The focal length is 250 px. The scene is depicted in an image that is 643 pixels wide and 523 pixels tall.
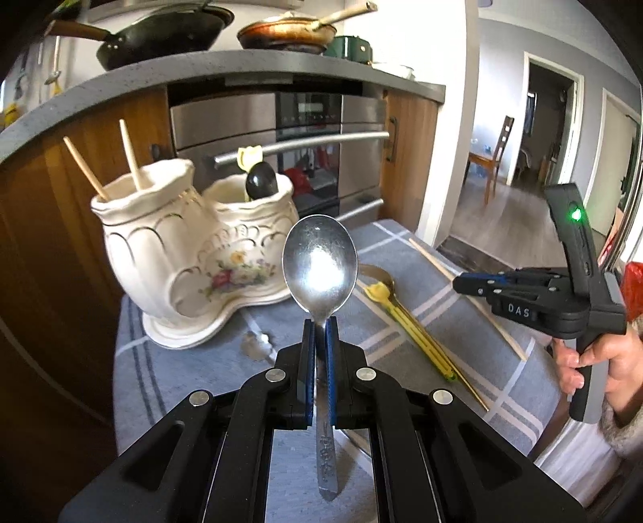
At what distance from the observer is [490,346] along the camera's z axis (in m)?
0.204

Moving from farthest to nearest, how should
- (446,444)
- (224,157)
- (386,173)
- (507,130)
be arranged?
(507,130), (386,173), (224,157), (446,444)

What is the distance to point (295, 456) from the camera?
0.447 feet

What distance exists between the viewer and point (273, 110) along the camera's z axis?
39.9cm

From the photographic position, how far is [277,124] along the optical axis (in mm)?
424

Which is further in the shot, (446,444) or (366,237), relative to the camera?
(366,237)

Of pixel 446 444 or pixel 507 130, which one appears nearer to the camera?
pixel 446 444

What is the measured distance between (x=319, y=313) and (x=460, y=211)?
6.327ft

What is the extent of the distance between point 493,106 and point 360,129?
3238mm

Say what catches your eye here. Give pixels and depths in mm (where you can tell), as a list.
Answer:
- steel spoon (319, 264)
- cream floral holder (193, 257): 155 mm
- black spoon (260, 183): 216 mm

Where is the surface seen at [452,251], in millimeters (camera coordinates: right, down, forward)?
(723, -79, 1232)

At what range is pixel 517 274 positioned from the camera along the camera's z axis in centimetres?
19.0

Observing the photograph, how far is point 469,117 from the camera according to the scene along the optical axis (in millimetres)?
851

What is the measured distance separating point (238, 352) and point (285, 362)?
0.138 m

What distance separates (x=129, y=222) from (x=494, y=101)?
12.561 feet

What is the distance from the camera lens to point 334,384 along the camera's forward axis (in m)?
0.075

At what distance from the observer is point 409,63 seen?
2.592 ft

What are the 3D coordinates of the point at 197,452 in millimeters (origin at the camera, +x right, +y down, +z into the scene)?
(-33, 49, 45)
